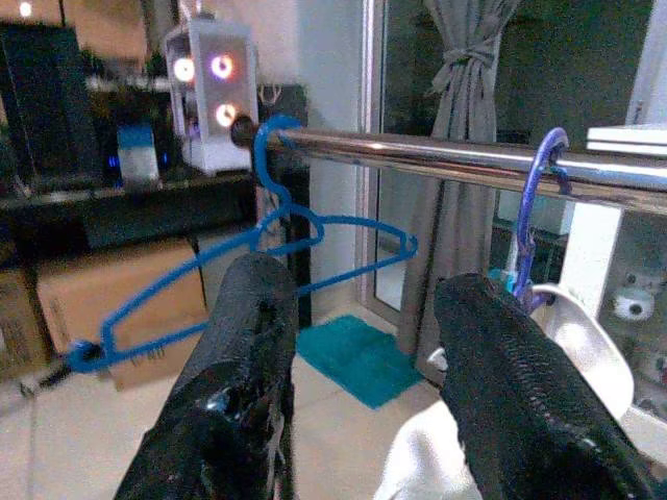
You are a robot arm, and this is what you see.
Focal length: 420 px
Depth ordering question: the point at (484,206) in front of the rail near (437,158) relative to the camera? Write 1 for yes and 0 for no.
0
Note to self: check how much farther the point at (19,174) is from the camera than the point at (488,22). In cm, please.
22.3
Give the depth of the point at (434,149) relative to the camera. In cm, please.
24.7
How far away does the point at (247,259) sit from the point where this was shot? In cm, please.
9.6
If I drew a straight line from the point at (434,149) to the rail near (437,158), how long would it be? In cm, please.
0.6
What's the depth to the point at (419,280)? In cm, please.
116.5
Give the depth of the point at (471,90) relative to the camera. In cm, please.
100.1
